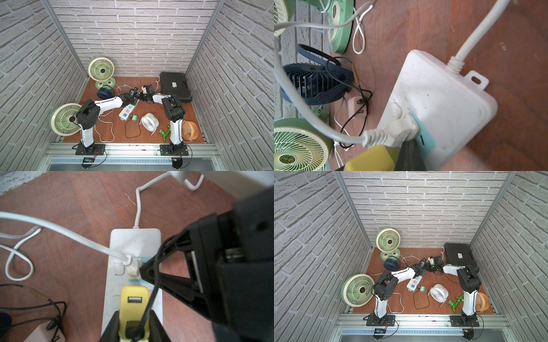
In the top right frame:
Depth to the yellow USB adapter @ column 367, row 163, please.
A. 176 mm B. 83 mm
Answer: B
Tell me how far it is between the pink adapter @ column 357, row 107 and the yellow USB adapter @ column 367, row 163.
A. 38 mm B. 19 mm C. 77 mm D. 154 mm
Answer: D
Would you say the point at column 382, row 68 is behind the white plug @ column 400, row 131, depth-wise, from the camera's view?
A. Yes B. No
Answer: A
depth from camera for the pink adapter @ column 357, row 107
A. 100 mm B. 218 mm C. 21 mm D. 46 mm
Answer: B
